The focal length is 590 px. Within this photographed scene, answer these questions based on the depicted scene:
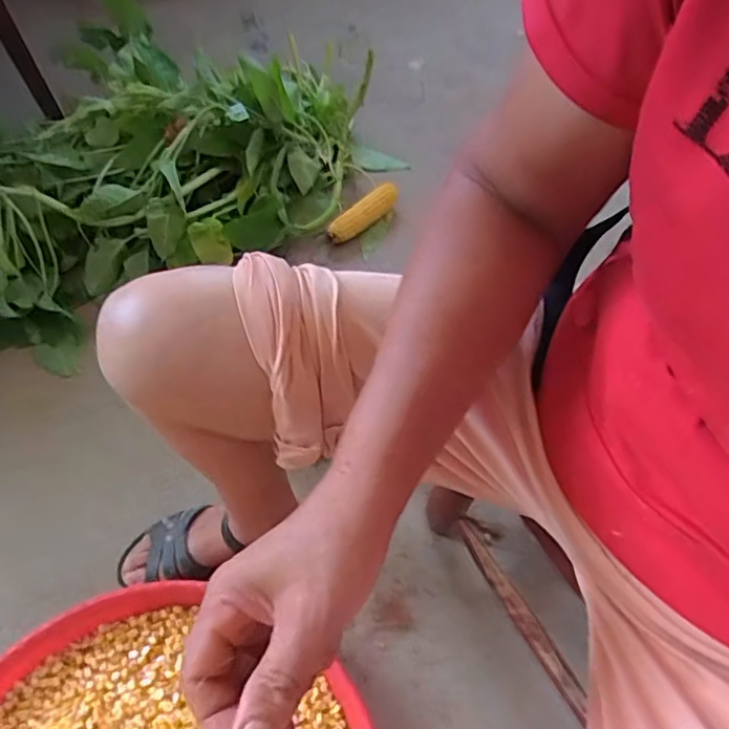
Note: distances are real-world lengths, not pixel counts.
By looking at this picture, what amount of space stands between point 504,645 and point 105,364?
1.960 ft

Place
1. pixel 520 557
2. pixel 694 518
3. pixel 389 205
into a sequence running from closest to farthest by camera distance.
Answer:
pixel 694 518 < pixel 520 557 < pixel 389 205

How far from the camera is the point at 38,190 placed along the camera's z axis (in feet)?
2.99

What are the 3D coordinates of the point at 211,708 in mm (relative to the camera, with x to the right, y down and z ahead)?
(-68, 153, 270)

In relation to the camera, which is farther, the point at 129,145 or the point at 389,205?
the point at 389,205

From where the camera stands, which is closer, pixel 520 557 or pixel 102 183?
pixel 520 557

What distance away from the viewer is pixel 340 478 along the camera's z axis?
0.30 meters

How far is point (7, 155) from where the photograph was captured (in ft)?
3.47

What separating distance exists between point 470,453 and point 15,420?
0.74 metres

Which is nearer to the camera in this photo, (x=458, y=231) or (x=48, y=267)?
(x=458, y=231)

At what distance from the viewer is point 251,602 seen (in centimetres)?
27.9

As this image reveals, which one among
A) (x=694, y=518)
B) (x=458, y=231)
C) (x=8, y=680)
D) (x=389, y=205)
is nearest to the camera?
(x=694, y=518)

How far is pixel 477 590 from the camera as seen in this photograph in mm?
763

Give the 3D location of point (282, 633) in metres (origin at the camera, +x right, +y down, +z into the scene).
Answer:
(-0.036, 0.118, 0.265)

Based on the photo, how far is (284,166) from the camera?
1106 millimetres

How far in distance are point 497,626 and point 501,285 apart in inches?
21.94

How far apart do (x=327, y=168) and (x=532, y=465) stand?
927 mm

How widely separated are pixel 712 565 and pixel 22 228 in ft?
3.33

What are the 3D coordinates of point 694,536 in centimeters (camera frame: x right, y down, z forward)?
(17.5, 9.1, 31.1)

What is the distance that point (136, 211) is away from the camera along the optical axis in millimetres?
986

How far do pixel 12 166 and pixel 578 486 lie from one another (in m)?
1.11

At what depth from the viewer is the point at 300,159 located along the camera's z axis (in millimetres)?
1128

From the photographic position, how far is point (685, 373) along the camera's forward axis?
0.29m
